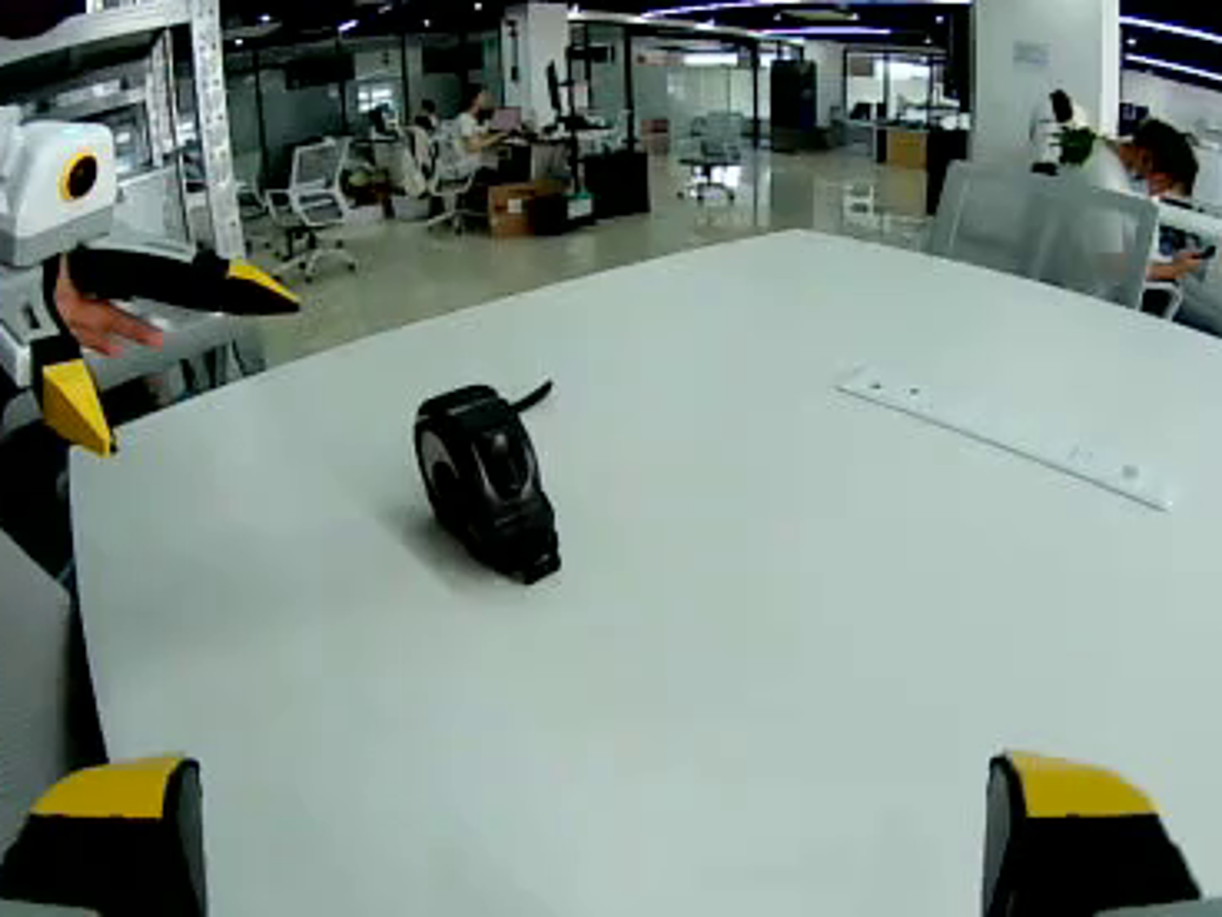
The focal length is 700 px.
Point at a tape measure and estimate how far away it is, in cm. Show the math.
Location: (483, 480)
Edge pixels: (479, 385), (490, 564)
Span in the image = sqrt((490 - 479)^2 + (564 - 385)^2) = 179 px
True span: about 9.5 cm
Depth = focal length * true span / span in the image = 700 * 9.5 / 179 = 37.2 cm
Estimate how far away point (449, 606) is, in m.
0.35
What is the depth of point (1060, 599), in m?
0.32
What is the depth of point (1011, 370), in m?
0.60
